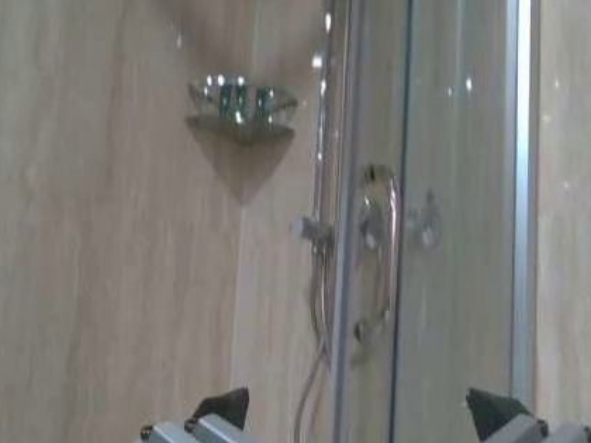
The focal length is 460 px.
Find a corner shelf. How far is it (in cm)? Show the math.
Location: (242, 107)
Edges: (188, 93), (289, 124)
Span in the image = sqrt((289 - 188)**2 + (124 - 93)**2) = 106 px
Actual span ~ 29.5 cm
Distance from the camera = focal length * actual span / span in the image = 460 * 29.5 / 106 = 128.0 cm
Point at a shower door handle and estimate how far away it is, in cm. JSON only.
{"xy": [376, 245], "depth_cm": 54.4}
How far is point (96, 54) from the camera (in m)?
1.110
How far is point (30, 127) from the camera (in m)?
1.002
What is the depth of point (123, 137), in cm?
115.4
